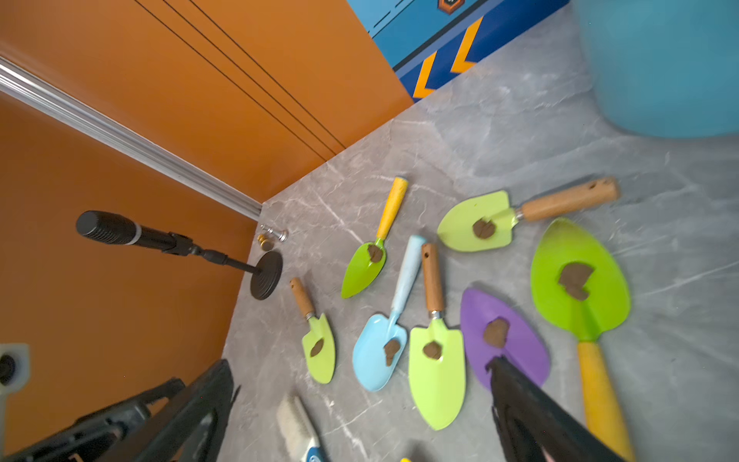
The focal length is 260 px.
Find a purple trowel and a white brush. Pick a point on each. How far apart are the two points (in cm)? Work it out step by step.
Purple trowel: at (494, 324), depth ~ 27.6 cm
White brush: at (296, 429), depth ~ 37.7 cm
Offset in the image plane ~ 29.6 cm
Depth offset = 37.7 - 27.6 = 10.1 cm
Distance = sqrt(offset in the image plane**2 + depth offset**2) = sqrt(29.6**2 + 10.1**2) = 31.3 cm
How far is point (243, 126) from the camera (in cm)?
63.1
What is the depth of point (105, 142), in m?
0.631
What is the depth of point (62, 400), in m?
0.479
